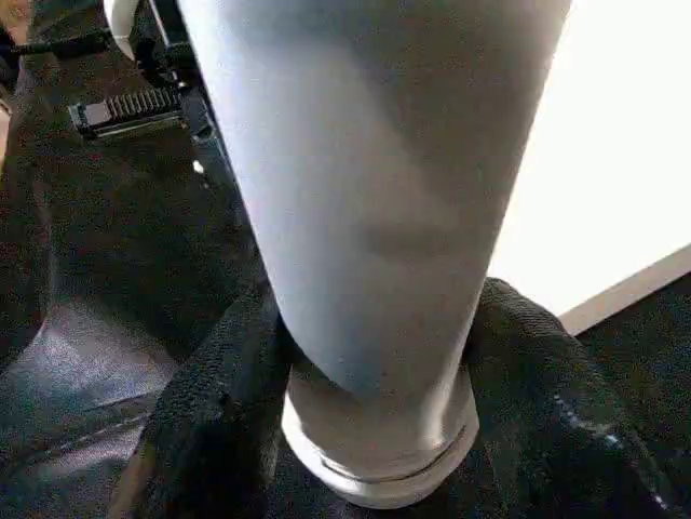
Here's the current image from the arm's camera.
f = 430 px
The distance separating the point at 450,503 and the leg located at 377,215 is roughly 0.116 m.
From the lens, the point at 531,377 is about 0.071 m away.
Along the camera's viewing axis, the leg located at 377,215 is 0.054 m out.
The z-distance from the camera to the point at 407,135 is 0.047 m.
